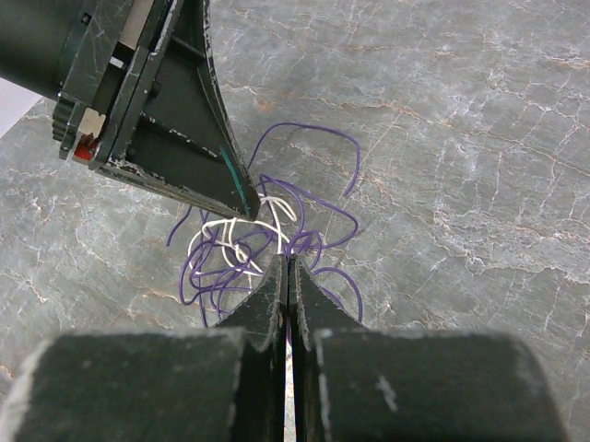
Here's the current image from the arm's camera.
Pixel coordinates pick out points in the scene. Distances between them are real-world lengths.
The distance of pixel (330, 235) from pixel (538, 18) is about 221 mm.
Seen from the camera, pixel (141, 280) lies at a depth of 280 mm.
The camera's distance to pixel (538, 18) is greater than its distance to pixel (582, 317) by 72 mm.
Of the two, pixel (114, 268) and pixel (330, 235), the farther is pixel (114, 268).
